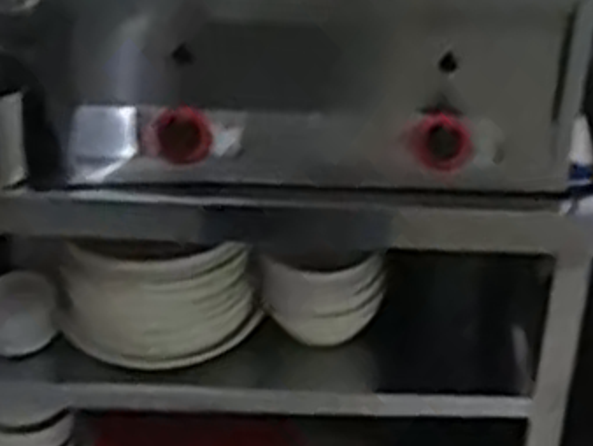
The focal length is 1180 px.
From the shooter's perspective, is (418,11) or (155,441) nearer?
(418,11)

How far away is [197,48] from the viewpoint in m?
1.203

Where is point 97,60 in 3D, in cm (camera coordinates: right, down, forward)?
(-19.9, -16.2, 118.6)

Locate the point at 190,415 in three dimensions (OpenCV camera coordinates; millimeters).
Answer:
(-138, 250, 1575)

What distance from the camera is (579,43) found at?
3.762 ft

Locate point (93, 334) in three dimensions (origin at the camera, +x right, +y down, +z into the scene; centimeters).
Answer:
(-25.3, 13.8, 150.9)

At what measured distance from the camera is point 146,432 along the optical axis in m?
1.606

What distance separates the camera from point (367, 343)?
4.914ft

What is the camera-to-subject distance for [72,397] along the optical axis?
5.115 ft

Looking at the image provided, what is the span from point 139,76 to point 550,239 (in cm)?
48.1

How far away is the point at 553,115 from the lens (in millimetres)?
1198

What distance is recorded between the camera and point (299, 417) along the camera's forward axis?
158.4cm

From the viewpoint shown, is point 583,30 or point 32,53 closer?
point 583,30

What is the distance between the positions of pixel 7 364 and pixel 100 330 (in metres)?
0.136

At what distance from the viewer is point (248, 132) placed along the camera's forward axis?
1207mm

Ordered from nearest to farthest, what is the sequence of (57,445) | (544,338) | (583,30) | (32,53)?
(583,30) → (32,53) → (544,338) → (57,445)

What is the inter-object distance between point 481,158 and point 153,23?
37.1cm

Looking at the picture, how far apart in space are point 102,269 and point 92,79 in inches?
11.85

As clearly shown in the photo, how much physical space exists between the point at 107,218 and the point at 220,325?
0.230 meters

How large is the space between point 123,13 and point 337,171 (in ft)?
0.919

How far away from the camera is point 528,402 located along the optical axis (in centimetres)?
148.7

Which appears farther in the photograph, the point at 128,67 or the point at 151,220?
the point at 151,220

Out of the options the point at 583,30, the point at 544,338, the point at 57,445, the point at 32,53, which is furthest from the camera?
the point at 57,445
